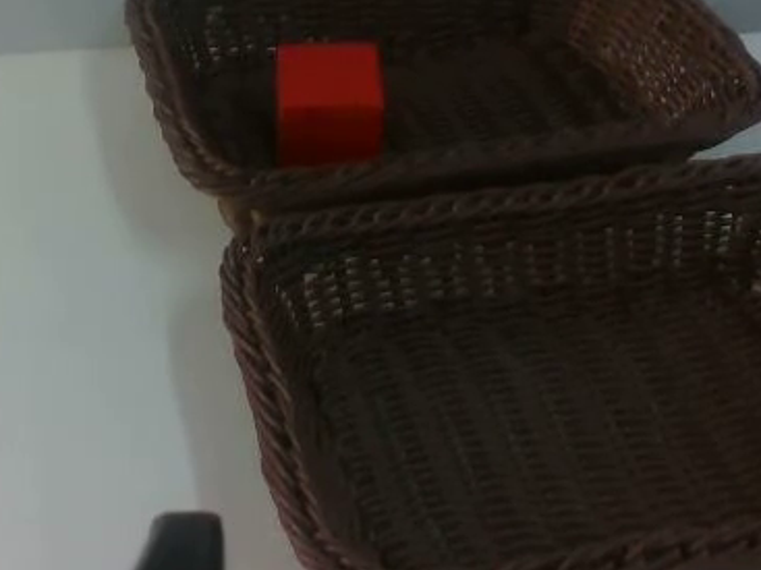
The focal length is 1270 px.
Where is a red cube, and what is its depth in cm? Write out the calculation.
Pixel: (326, 100)
Edge pixels: (277, 106), (383, 102)
Span in pixels = sqrt((383 - 277)**2 + (106 - 102)**2) = 106 px
Actual span ~ 5.0 cm
Distance from the camera = focal length * actual span / span in pixels = 1270 * 5.0 / 106 = 59.9 cm
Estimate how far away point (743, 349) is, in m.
0.564
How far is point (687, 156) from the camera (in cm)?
60.5
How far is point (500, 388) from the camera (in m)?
0.545
